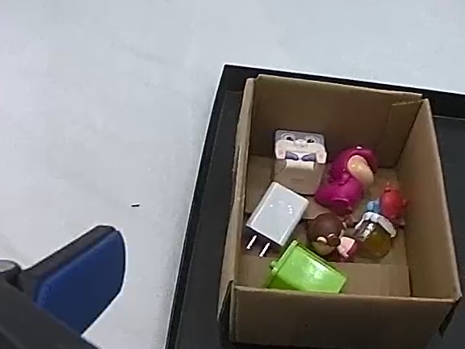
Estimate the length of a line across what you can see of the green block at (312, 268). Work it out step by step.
Physical span ≈ 5.1 cm
Edges: (271, 263), (342, 272)
Apparent span = √((342 - 271)² + (272 - 263)²) = 72 px
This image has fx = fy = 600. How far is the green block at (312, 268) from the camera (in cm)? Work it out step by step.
Depth = focal length · physical span / apparent span = 600 · 5.1 / 72 = 42.5 cm
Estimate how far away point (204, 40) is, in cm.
67.4
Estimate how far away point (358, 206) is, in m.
0.515
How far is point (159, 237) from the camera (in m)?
0.473
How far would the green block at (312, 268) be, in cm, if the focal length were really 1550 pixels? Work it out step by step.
Depth = focal length · physical span / apparent span = 1550 · 5.1 / 72 = 109.8 cm
